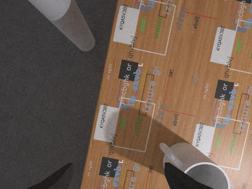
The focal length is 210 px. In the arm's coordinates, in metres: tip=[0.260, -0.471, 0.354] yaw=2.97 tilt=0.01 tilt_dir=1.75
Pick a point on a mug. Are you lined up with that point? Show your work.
Mug: pixel (193, 160)
Where the gripper would land: (119, 116)
Gap right in the picture ≈ 0.118 m
Gap up in the picture ≈ -0.054 m
Picture right, in the arm's axes = (cos(yaw), sin(yaw)) = (cos(2.97), sin(2.97)) = (-0.985, 0.171)
Picture up, in the arm's axes = (-sin(yaw), cos(yaw)) = (-0.171, -0.985)
Move = gap right × picture right + gap up × picture up = 0.118 × (-0.985, 0.171) + (-0.054) × (-0.171, -0.985) = (-0.107, 0.073) m
Target = tip + move = (0.260, -0.471) + (-0.107, 0.073) = (0.153, -0.398) m
Length of the move = √((-0.107)² + 0.073²) = 0.130 m
Lined up (within 0.02 m)? 0.130 ≥ 0.02, so no
